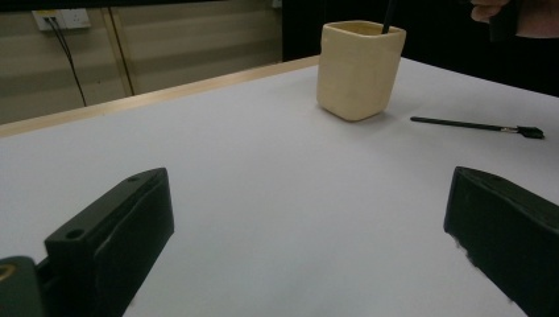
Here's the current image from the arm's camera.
Q: Which direction on screen, down or up, brings the thin black brush @ 473,126 to the cup @ 359,69?
A: up
Q: width of the cup @ 359,69 more than 51 mm? Write 1 for yes and 0 for no.
A: 1
Q: In the wrist camera image, does the cup @ 359,69 need to be moved right or left to be at the thin black brush @ 473,126?
A: right
